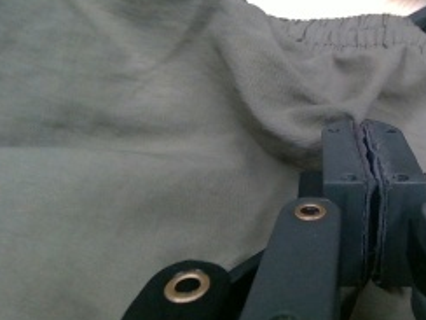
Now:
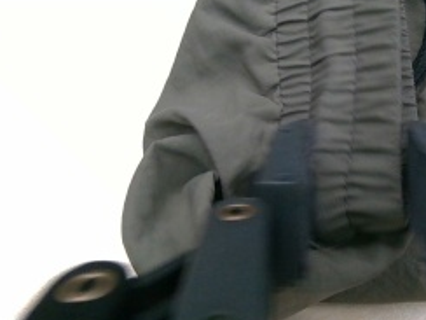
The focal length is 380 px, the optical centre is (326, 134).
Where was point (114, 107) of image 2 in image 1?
out of view
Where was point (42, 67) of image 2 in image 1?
out of view
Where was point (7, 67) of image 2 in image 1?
out of view
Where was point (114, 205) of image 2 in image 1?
out of view
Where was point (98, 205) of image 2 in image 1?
out of view
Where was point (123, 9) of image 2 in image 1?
out of view
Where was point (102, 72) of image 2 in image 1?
out of view
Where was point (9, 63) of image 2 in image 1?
out of view
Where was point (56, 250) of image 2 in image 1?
out of view
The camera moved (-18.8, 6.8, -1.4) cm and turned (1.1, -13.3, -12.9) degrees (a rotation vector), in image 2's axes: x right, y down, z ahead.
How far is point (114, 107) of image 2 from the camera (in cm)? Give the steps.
In image 1: out of view, so can't triangulate
Estimated depth ≈ 18.3 cm
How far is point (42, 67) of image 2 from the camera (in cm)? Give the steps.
In image 1: out of view, so can't triangulate
Estimated depth ≈ 19.6 cm
